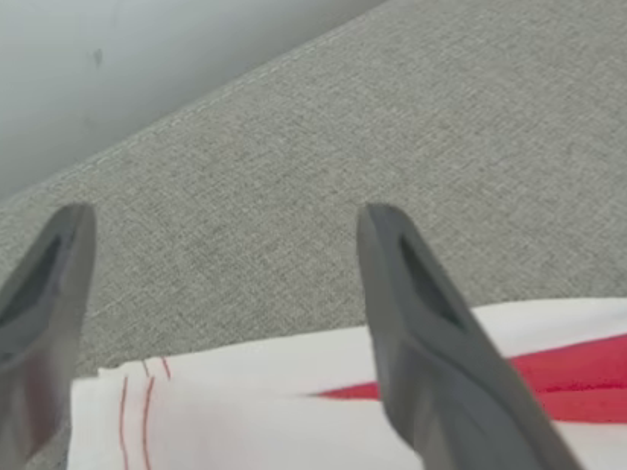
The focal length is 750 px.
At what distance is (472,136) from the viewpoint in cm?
25.7

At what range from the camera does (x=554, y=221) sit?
239 millimetres

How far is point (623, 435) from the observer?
21.9cm

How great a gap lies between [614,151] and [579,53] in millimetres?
52

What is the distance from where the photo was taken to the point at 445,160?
0.249 m

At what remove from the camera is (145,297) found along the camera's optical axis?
0.208m

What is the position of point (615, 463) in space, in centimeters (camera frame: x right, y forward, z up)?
(7.8, 21.5, -6.0)

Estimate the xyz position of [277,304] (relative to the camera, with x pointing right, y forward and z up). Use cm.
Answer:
(-1.1, 21.0, -1.9)

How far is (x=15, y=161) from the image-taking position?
13.83 inches

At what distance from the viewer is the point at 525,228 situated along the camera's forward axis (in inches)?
9.29

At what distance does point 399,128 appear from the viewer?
0.843ft

